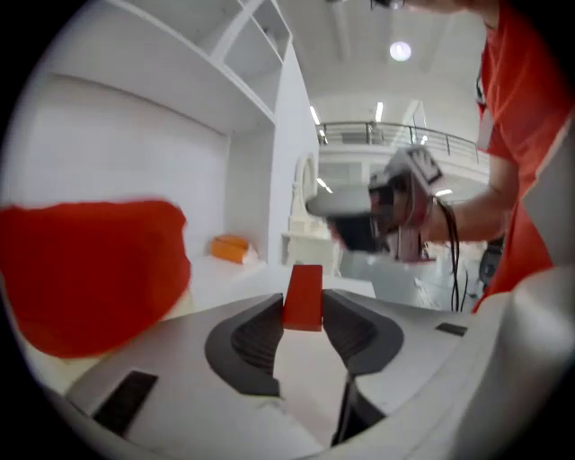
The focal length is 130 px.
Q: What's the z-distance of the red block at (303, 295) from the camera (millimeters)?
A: Estimated at 108 millimeters.
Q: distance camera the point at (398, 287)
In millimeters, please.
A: Its depth is about 1743 millimeters.
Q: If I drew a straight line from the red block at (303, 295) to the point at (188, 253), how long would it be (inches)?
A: 18.3 inches
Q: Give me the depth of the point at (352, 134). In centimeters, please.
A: About 281.6 centimeters from the camera.
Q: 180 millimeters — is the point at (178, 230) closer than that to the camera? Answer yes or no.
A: Yes.
